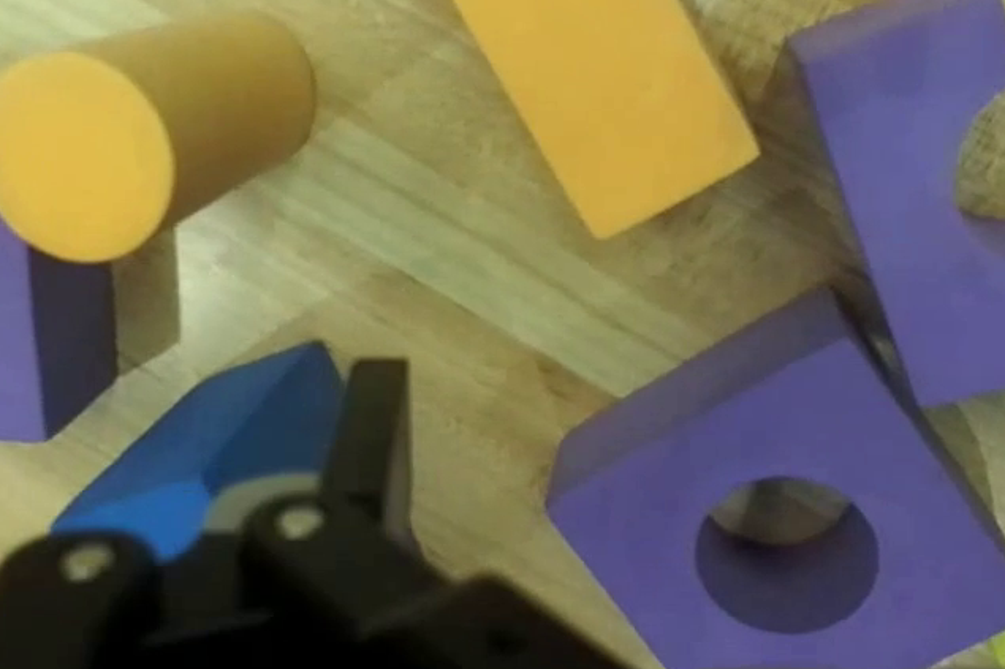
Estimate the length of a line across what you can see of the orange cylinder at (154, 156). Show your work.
Actual size ≈ 3.5 cm
Edge pixels: (122, 35), (172, 223)
Size in pixels = √((172 - 122)² + (223 - 35)²) = 195 px
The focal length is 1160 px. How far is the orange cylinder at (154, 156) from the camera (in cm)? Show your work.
Depth = focal length × actual size / size in pixels = 1160 × 3.5 / 195 = 20.8 cm
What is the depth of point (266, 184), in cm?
28.4
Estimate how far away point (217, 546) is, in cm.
11.8
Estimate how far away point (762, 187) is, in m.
0.264
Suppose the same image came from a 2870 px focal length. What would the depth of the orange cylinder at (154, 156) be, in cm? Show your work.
Depth = focal length × actual size / size in pixels = 2870 × 3.5 / 195 = 51.5 cm
